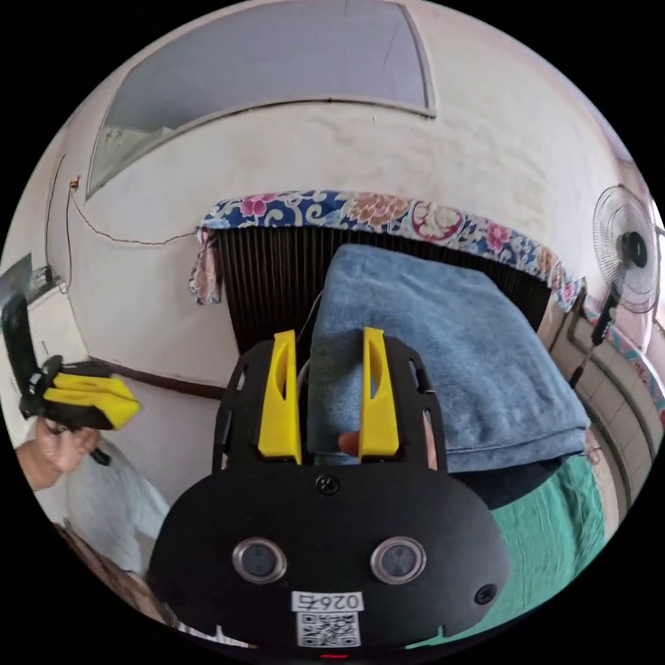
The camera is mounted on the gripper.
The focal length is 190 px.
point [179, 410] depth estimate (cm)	105.5
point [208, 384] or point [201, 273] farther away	point [208, 384]
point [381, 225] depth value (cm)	59.7
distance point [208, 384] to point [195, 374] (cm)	10.8
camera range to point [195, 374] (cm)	109.7
